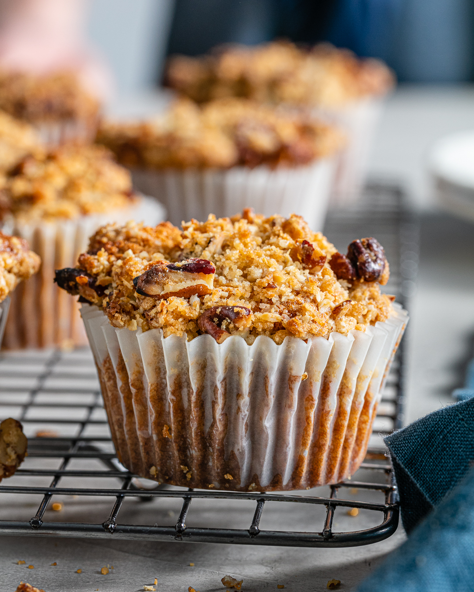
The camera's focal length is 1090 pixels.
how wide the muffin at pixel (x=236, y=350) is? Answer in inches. 3
